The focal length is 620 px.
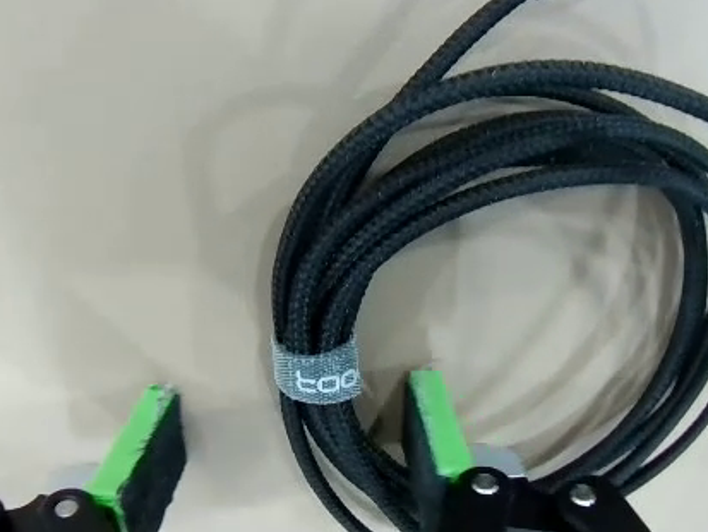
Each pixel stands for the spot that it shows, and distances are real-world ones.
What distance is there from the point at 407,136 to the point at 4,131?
8.6cm

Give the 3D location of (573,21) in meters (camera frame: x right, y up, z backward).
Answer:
(0.051, 0.054, -0.128)

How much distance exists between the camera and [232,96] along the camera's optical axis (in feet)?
0.397

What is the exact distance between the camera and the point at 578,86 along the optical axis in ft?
0.378

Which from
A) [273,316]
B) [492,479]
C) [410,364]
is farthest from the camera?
[410,364]

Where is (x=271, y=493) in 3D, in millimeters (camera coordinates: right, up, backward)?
(-21, -61, -157)

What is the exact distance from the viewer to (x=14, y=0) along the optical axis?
4.15 inches

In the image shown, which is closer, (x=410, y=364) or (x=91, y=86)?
(x=91, y=86)

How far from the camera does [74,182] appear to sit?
0.121 meters

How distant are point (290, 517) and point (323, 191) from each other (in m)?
0.095

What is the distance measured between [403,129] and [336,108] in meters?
0.015

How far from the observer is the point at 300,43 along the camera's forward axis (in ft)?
0.393

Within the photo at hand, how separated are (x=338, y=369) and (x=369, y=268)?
21 mm

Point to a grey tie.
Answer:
[321,374]

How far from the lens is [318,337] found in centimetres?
12.4

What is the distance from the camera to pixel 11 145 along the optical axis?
0.379ft

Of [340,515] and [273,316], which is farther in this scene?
[340,515]

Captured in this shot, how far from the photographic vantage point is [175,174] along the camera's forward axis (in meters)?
0.124
